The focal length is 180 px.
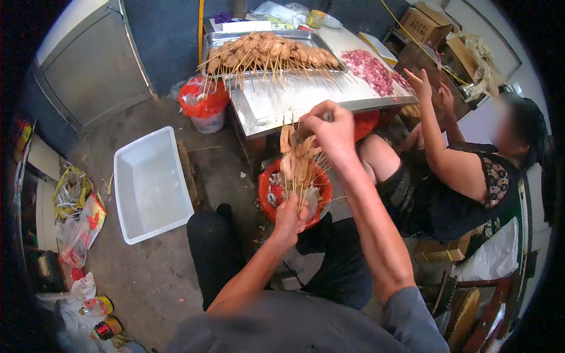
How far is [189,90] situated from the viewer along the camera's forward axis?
28.84 inches

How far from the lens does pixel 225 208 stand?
0.801 metres

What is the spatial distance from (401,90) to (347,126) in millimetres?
660

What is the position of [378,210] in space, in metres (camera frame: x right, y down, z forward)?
(0.151, 0.045, 0.250)

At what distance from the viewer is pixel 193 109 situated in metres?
0.675

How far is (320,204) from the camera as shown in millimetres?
647

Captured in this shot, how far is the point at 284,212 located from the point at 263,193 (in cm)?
23.7

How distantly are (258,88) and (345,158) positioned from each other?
34.2cm

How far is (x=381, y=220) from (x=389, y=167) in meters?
0.455

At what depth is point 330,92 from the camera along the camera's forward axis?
0.504m

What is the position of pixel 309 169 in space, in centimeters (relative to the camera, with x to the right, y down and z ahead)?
(6.9, -2.7, 43.4)

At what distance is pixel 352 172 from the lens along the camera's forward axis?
0.257m

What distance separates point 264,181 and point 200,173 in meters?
0.449

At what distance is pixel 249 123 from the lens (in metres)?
0.420

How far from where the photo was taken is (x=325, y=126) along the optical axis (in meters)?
0.263

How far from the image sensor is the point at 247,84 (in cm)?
45.9

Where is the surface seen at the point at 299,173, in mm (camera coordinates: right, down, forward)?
(44, -20, 442)
